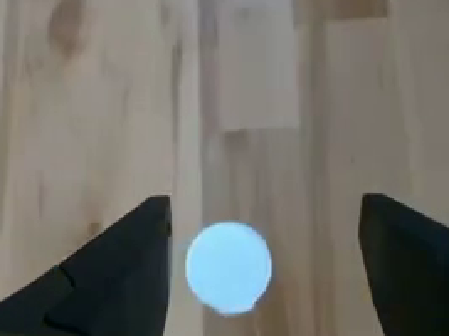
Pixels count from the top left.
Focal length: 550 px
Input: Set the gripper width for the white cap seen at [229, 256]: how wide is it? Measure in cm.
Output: 2.6
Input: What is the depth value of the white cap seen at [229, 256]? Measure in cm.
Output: 16.5
